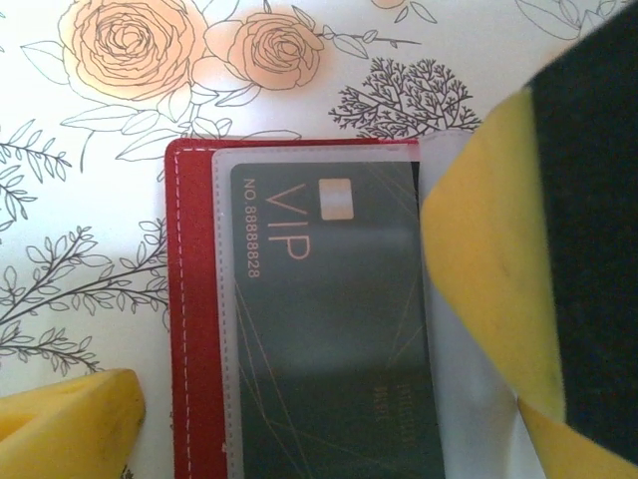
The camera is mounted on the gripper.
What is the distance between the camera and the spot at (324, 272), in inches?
I'd say 3.8 inches.
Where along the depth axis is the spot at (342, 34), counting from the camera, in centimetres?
12.1 centimetres or so.
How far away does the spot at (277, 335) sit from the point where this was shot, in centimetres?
Depth: 9.3 centimetres.
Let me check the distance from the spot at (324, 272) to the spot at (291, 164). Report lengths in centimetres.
They're about 3.0 centimetres apart.
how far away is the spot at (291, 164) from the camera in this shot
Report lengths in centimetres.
About 10.3 centimetres.
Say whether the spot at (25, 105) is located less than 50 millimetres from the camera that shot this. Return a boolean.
false
